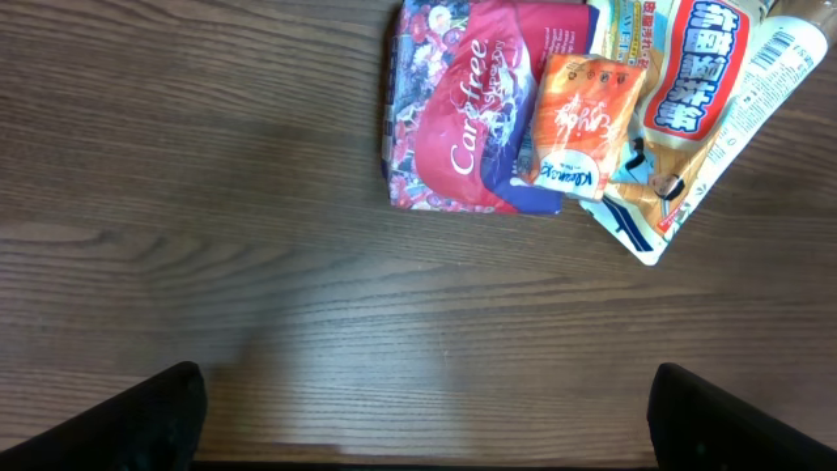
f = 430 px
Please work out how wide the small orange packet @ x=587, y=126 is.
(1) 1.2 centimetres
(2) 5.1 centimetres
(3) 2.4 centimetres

2

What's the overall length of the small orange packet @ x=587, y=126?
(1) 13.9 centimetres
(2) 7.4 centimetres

2

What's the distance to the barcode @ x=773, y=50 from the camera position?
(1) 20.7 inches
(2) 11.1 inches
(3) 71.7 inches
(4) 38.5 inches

2

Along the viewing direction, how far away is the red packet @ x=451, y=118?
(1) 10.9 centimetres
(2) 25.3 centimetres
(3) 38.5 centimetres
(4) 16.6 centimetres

2

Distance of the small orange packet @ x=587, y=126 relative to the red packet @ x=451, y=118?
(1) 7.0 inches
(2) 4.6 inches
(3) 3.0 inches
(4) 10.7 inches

3

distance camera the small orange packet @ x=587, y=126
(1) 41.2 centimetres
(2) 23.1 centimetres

2

